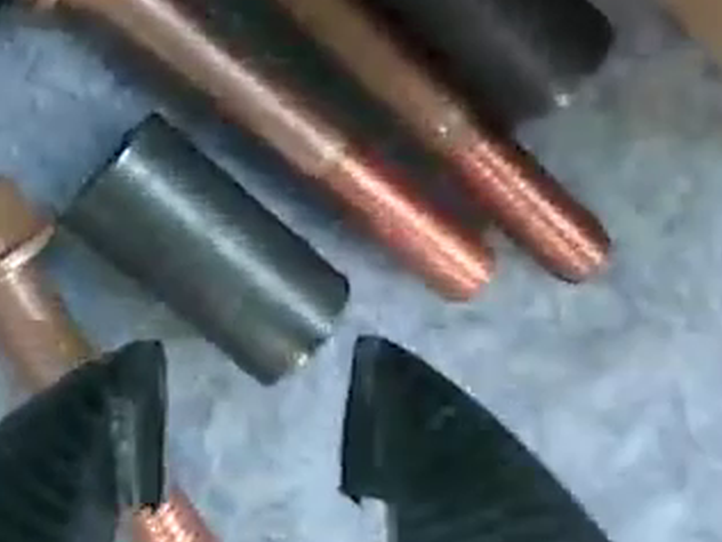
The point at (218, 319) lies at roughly 13.3 cm from the camera.
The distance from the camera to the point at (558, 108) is 14.5 cm.
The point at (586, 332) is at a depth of 15.5 cm.
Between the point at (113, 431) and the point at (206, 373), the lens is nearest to the point at (113, 431).
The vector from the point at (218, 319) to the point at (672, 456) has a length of 7.4 cm.
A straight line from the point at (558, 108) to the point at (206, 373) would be 6.3 cm long.
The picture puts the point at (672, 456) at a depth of 16.2 cm.
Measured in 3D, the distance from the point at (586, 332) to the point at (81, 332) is 7.3 cm.
